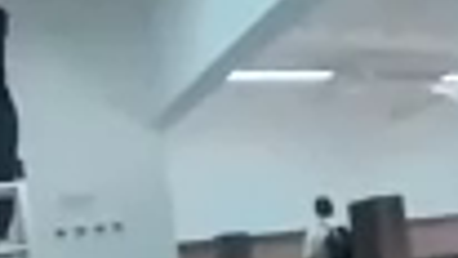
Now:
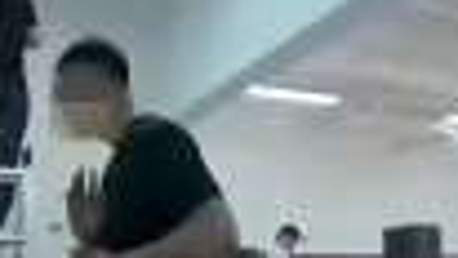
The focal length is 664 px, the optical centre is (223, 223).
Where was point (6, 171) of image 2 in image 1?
[2, 186]
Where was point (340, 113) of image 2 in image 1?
[334, 86]
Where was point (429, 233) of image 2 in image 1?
[390, 202]
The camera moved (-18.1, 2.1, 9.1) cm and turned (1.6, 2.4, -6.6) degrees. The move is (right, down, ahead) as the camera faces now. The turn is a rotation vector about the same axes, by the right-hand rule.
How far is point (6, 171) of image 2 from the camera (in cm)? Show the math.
In image 1: (2, 186)
Lens distortion: too large to triangulate
Estimated depth: about 306.8 cm
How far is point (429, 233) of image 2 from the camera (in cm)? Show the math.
In image 1: (390, 202)
Lens distortion: small
Without the rotation = (390, 202) rotated by (-1.6, -2.4, 6.6) degrees = (361, 238)
Disparity in x = 361 - 429 = -68 px
Pixels from centre = 361 - 223 = 138 px
Depth = (focal length * move right - pixels from centre * move ahead) / disparity = (664 * (-18.1) - 138 * 9.1) / (-68) = (-12018.4 - 1255.8) / (-68) = -13274.2 / (-68) = 195.2 cm
